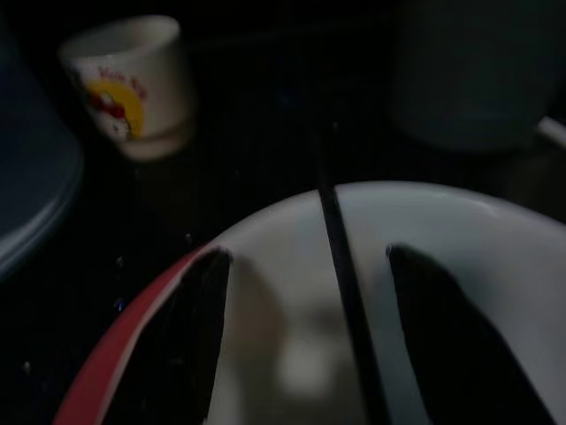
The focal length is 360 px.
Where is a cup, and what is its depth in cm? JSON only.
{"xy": [126, 65], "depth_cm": 23.0}
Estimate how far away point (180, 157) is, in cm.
28.5
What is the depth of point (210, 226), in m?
0.226
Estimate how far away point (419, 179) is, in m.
0.243
